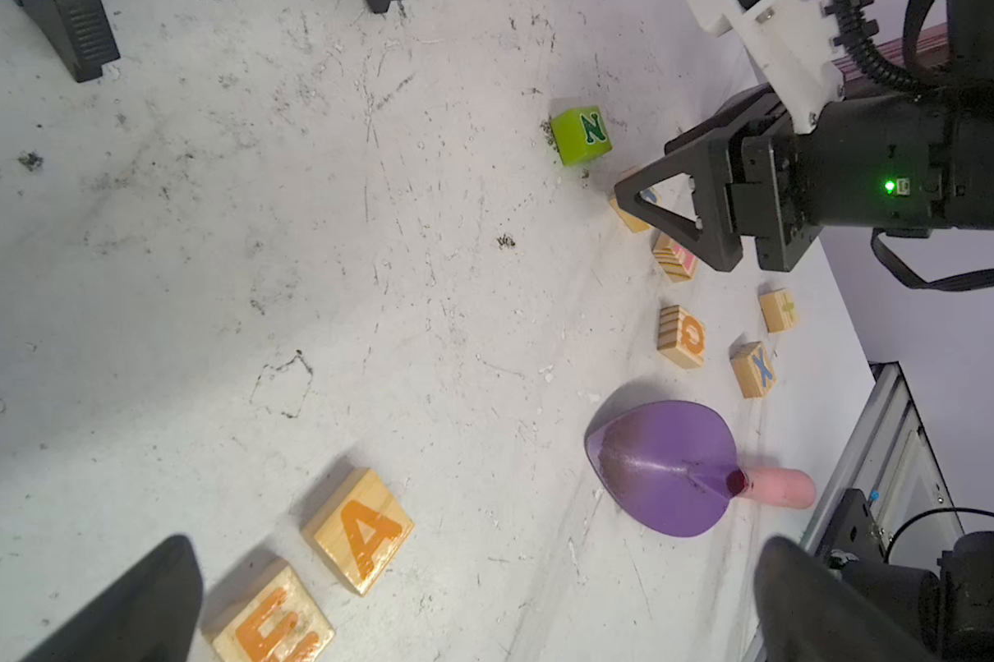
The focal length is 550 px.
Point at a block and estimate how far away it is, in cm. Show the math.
Position in the image: (358, 530)
Edges: (329, 501), (392, 556)
Apparent span = √((392 - 329)² + (556 - 501)²) = 84 px
Actual span ≈ 3.2 cm
Depth = focal length · actual span / apparent span = 550 · 3.2 / 84 = 21.0 cm
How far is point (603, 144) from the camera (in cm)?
35.0
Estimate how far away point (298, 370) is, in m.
0.219
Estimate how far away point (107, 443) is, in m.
0.176
